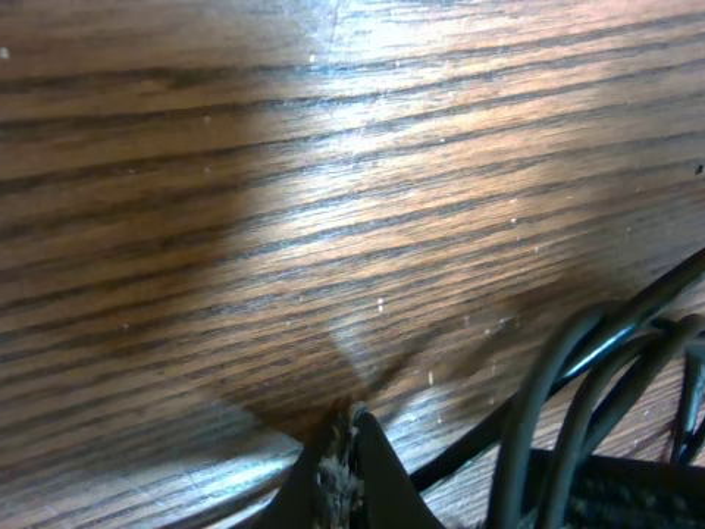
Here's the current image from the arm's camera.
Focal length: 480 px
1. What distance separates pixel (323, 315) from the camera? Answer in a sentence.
The range from the camera to pixel (323, 315) is 85 mm.
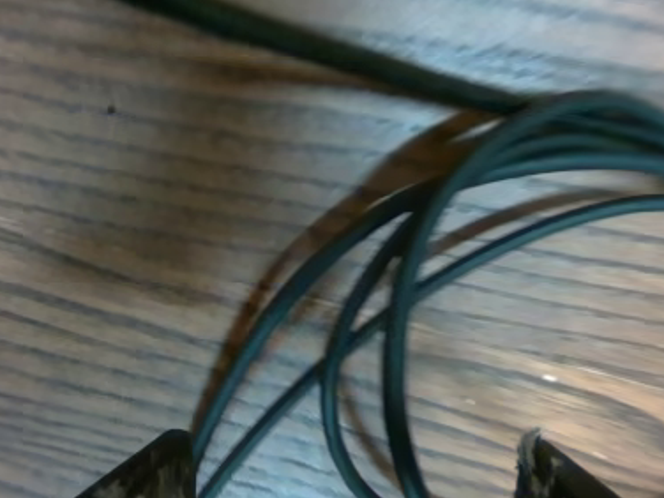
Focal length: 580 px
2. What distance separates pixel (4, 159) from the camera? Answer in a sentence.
The range from the camera to pixel (4, 159) is 113 mm.
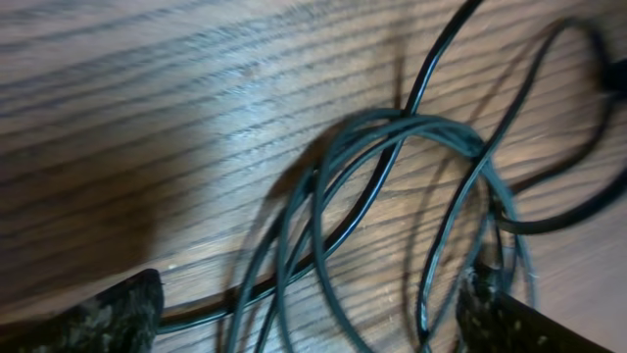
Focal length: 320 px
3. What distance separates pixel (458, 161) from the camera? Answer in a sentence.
The range from the camera to pixel (458, 161) is 160 mm.
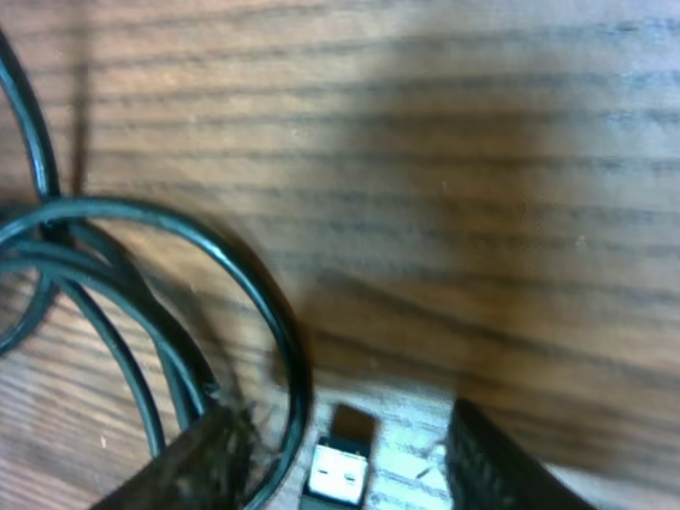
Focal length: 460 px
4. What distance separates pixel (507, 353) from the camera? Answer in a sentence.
The range from the camera to pixel (507, 353) is 90 mm.
